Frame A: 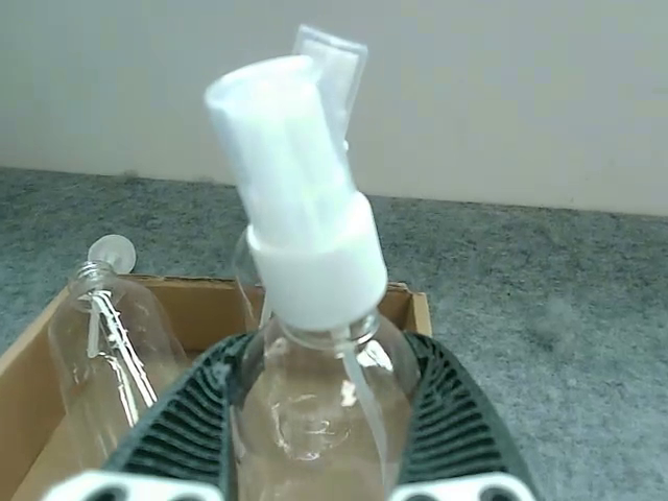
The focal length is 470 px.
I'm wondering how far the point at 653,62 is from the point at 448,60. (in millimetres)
123
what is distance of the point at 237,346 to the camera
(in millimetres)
111
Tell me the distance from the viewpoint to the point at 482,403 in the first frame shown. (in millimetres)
92
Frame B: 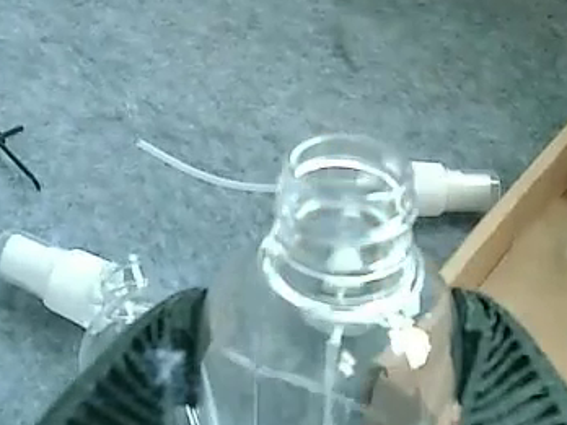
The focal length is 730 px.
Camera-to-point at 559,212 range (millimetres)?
310
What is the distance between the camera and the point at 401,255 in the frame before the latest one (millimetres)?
292
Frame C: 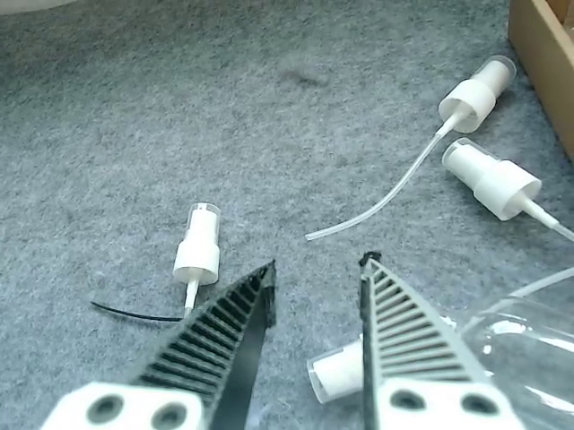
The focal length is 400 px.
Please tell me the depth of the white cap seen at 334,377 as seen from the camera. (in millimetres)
160
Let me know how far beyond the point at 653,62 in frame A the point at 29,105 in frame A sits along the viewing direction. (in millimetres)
88
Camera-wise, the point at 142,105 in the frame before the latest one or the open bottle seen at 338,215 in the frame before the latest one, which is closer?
open bottle seen at 338,215 in the frame before the latest one
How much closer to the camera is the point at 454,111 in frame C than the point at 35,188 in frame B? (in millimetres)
91
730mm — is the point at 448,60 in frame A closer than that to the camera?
Yep
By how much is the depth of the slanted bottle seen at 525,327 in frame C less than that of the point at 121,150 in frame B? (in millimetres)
153
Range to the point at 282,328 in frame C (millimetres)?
193
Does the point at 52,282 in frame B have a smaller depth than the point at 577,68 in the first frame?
Yep
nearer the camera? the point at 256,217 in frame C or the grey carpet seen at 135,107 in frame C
point at 256,217 in frame C
